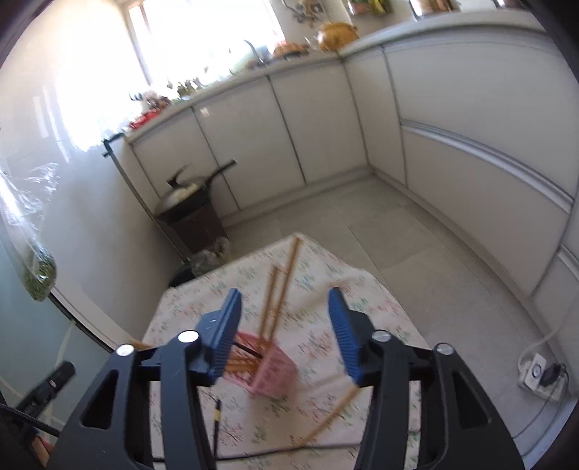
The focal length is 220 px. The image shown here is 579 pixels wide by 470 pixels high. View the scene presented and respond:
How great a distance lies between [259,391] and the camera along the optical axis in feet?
0.74

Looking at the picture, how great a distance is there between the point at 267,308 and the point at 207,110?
104.3 cm

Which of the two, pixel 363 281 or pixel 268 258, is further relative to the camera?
pixel 268 258

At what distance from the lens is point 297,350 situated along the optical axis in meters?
0.34

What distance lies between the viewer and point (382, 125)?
2.843 ft

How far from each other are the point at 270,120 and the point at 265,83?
20.1 centimetres

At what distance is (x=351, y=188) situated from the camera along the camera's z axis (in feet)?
4.07

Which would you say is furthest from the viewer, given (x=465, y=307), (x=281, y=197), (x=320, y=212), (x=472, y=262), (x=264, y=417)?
(x=281, y=197)

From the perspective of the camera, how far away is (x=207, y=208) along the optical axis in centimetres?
98.5

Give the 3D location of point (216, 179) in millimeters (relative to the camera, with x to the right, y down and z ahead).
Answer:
(-371, -317, 1126)

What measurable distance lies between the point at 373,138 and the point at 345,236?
0.56 meters

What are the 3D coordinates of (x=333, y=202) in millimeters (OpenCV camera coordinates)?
(263, -199, 1180)

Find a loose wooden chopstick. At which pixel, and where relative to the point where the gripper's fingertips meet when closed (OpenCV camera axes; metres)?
(332, 415), offset (0.065, 0.211, 0.105)

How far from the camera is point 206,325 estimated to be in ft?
0.28

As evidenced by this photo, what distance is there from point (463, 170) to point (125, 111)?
163.6 cm

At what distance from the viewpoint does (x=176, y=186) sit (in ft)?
3.01

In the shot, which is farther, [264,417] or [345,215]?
[345,215]

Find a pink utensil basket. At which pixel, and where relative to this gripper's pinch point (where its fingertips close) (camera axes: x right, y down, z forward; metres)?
(270, 364), offset (-0.020, 0.120, 0.116)

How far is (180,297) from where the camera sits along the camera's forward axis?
1.744 feet

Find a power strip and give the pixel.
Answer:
(539, 373)
